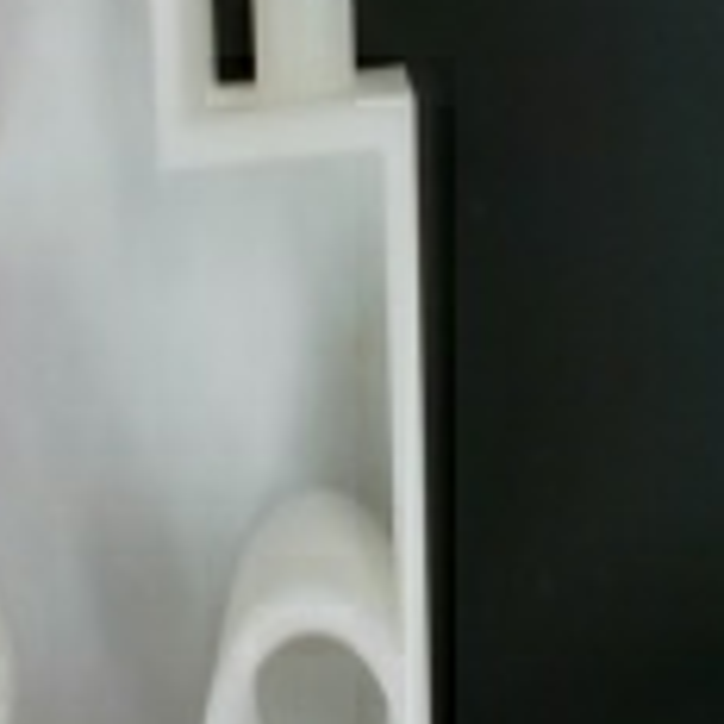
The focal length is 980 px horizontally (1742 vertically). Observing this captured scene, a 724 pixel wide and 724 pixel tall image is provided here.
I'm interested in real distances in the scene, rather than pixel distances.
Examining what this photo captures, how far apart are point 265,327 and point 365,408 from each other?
1.8 cm

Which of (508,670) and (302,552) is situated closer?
(302,552)

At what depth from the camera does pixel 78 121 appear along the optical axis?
0.516 ft

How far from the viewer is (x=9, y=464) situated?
0.539 ft

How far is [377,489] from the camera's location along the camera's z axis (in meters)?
0.165

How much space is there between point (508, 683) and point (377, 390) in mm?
37

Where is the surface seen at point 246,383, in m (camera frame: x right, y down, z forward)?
(-0.019, 0.002, 0.163)

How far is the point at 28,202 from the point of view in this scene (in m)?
0.159

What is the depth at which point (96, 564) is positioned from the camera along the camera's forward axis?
0.546 feet

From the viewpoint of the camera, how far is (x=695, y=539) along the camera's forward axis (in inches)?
6.68

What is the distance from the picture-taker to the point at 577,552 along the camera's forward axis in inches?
6.68

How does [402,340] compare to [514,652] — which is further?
[514,652]

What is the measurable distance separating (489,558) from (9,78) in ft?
0.300

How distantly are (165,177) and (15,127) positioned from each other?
2.5 cm

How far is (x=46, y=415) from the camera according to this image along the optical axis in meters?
0.163

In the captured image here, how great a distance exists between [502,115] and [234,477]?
0.183 ft

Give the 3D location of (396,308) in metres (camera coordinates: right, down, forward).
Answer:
(0.005, -0.004, 0.136)

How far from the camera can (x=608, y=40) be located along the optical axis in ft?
0.521

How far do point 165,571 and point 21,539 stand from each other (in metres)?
0.024

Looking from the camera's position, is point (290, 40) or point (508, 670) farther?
point (508, 670)

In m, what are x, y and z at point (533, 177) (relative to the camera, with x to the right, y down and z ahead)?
(0.028, -0.017, 0.161)
